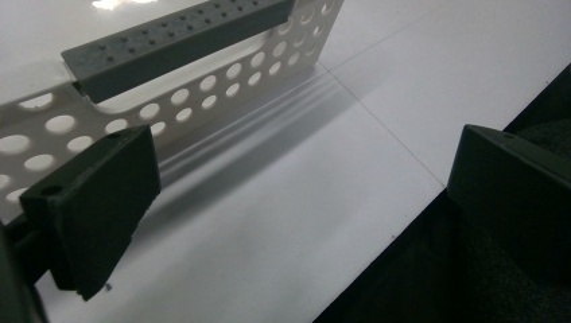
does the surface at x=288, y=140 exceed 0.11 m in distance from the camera Yep.
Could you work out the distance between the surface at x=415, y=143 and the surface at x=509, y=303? Roughly 0.133 m.
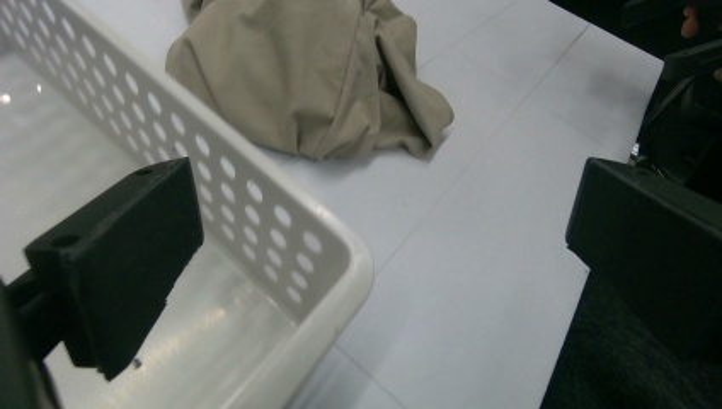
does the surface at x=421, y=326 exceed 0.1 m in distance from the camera Yep.
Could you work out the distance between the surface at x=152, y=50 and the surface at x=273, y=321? Roughly 0.223 m.
